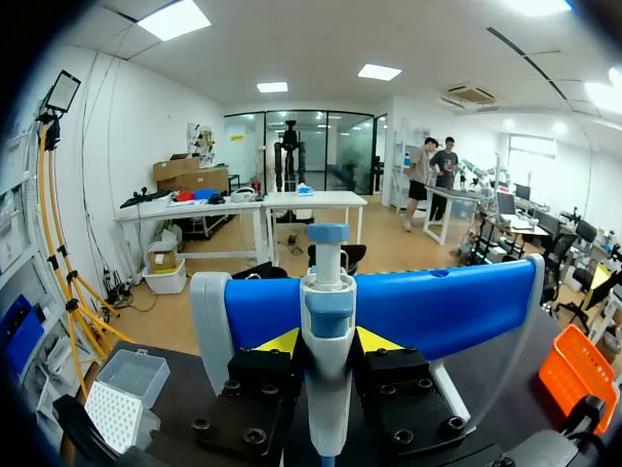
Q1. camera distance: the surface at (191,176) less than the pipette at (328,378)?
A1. no

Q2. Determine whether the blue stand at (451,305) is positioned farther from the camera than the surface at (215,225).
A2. no

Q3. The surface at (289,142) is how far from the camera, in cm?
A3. 272.7 centimetres

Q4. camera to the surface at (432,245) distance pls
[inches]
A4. 104.3 inches

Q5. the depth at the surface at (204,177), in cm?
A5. 260.1 centimetres

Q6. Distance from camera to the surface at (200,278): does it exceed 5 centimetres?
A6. yes

